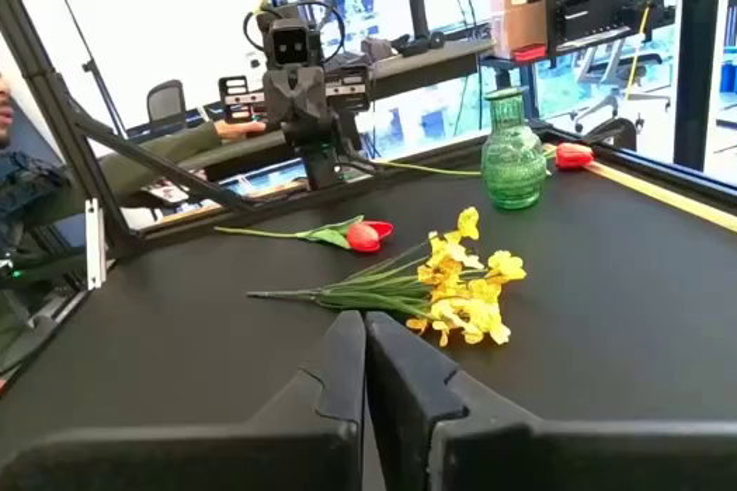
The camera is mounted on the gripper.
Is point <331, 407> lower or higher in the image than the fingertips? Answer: Lower.
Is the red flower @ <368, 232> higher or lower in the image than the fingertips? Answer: Higher.
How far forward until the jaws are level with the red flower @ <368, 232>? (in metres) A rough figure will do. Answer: 0.42
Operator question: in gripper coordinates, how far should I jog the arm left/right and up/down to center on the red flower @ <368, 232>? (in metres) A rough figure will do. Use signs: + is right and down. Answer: 0.04, 0.11
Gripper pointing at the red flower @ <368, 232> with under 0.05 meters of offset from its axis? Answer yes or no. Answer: No.
